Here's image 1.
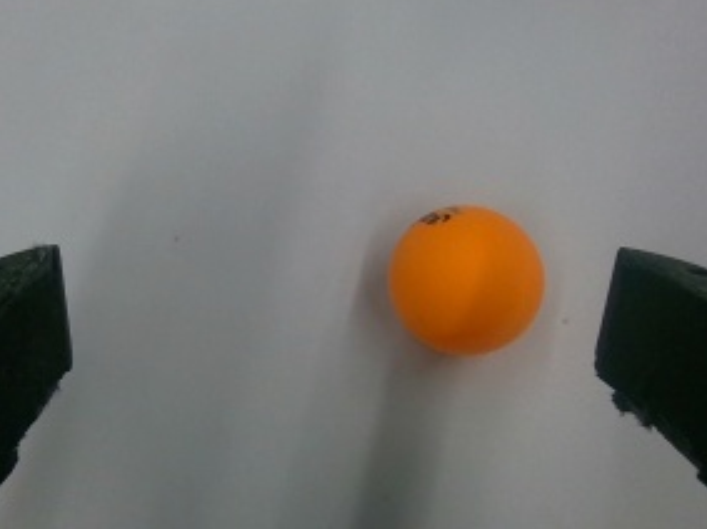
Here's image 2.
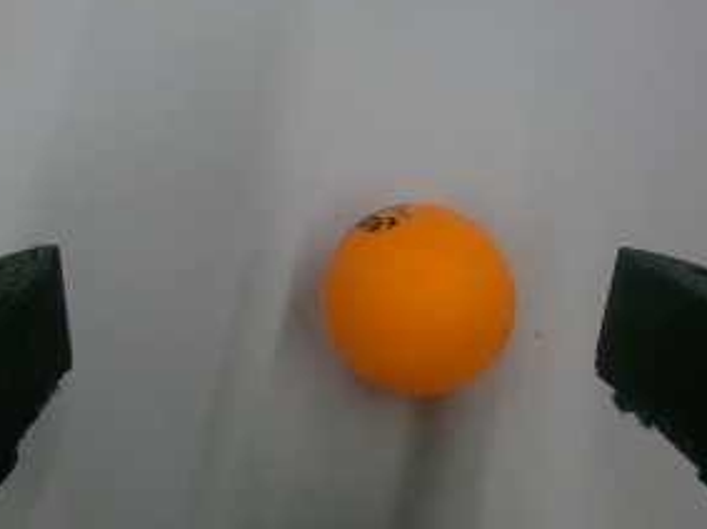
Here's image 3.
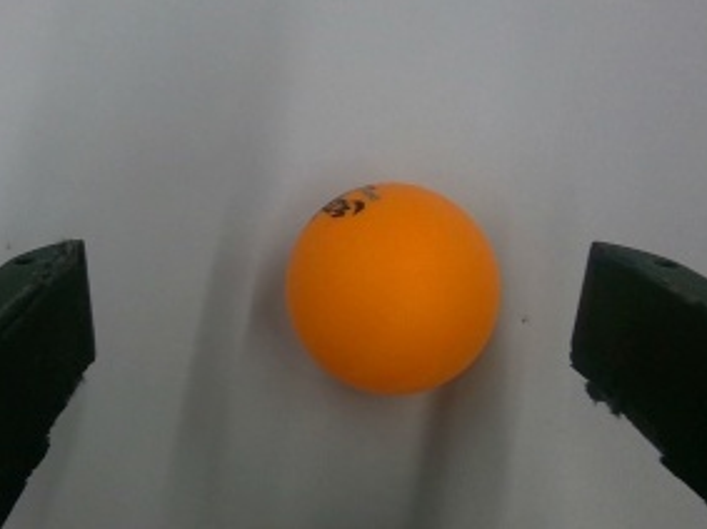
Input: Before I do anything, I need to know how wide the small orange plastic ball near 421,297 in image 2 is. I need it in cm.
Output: approximately 3.9 centimeters
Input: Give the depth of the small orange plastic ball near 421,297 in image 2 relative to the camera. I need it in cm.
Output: approximately 10.3 centimeters
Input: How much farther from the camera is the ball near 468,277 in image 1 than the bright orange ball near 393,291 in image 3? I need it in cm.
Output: 4.3 centimeters
